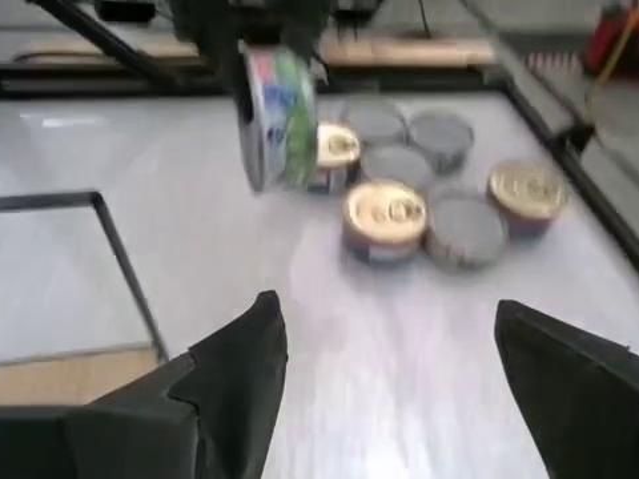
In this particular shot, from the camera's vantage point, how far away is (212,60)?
0.280 m

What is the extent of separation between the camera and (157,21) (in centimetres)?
29.3

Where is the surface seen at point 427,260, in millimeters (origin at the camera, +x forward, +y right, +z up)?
(433, 112, -21)

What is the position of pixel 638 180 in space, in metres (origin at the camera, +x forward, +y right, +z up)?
(1.883, 1.498, 0.279)

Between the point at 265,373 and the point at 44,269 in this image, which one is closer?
the point at 265,373

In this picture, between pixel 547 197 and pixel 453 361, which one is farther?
pixel 547 197

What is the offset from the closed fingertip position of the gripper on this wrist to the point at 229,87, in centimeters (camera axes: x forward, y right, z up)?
(16.1, -7.4, 11.3)

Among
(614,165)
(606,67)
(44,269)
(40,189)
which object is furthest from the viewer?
(606,67)

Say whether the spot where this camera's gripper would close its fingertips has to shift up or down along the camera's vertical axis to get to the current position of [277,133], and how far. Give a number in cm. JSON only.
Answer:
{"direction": "up", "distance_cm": 8.1}

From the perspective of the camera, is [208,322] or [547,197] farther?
[547,197]

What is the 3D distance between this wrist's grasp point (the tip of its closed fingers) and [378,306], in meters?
0.292

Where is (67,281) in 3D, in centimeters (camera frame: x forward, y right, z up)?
(40.8, -22.8, -3.8)

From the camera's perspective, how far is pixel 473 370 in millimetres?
352

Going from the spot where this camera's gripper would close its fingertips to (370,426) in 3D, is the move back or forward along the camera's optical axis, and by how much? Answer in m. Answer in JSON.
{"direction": "forward", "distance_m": 0.214}

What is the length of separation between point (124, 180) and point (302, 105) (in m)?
0.320

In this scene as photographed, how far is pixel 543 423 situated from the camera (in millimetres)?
80

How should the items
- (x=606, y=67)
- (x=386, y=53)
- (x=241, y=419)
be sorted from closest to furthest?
(x=241, y=419) → (x=386, y=53) → (x=606, y=67)

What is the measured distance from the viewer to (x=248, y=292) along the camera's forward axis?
0.403 meters

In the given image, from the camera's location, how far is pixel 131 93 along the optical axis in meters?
0.608

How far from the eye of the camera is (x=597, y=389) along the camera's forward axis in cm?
6.5

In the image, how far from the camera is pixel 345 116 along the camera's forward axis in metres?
0.549

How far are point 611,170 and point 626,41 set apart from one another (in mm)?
906

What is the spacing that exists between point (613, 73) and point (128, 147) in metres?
2.862

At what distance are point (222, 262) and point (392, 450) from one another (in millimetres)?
228

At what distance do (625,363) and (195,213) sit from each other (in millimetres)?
445

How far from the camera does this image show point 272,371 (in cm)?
9.0

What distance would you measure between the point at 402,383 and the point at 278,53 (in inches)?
10.26
